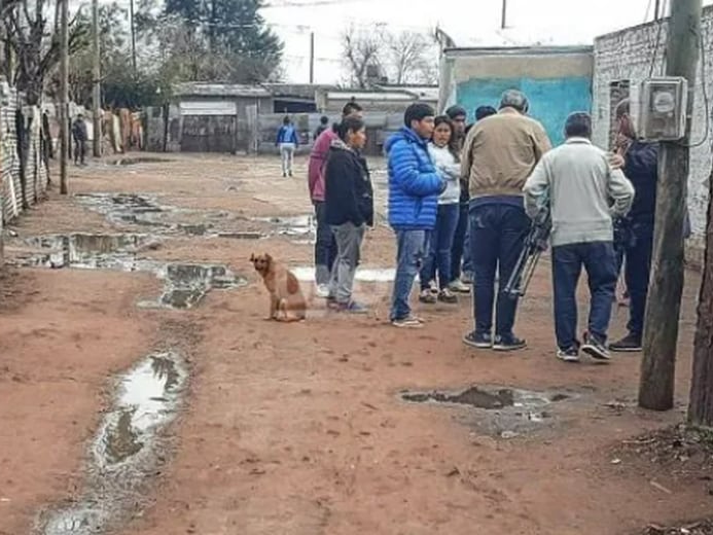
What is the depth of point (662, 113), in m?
6.285
